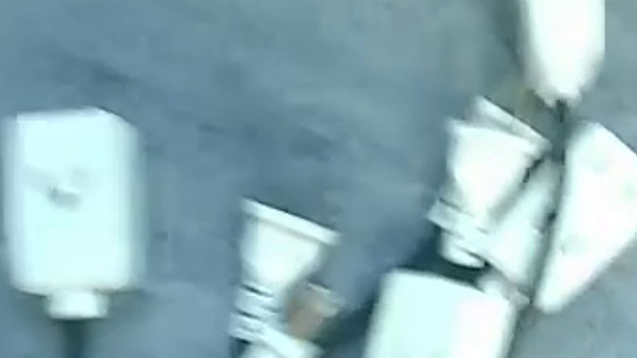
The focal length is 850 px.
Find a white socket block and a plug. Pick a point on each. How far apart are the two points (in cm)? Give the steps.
White socket block: pixel (440, 332), depth ≈ 21.7 cm
Plug: pixel (72, 162), depth ≈ 23.2 cm
Difference in the image plane ≈ 10.9 cm
Depth difference = 23.2 - 21.7 = 1.5 cm
Distance = √(difference in the image plane² + depth difference²) = √(10.9² + 1.5²) = 11.0 cm
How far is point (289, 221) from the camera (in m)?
0.236
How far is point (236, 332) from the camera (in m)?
0.244
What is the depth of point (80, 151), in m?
0.233
